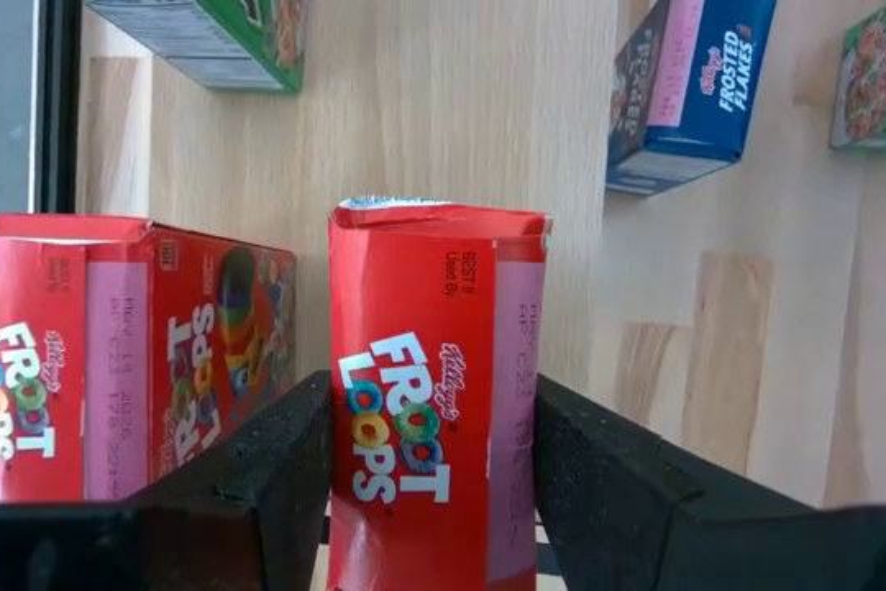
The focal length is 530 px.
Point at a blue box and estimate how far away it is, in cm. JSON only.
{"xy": [689, 58], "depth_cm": 21.8}
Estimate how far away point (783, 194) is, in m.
0.33
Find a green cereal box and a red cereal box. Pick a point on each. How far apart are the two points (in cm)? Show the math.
Green cereal box: pixel (230, 41), depth: about 17.2 cm
Red cereal box: pixel (437, 263), depth: about 8.9 cm
Difference across the image: about 9.7 cm
Depth difference = 17.2 - 8.9 = 8.3 cm
Total distance = sqrt(difference across the image^2 + depth difference^2) = sqrt(9.7^2 + 8.3^2) = 12.8 cm
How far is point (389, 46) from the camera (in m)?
0.22
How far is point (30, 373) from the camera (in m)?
0.11
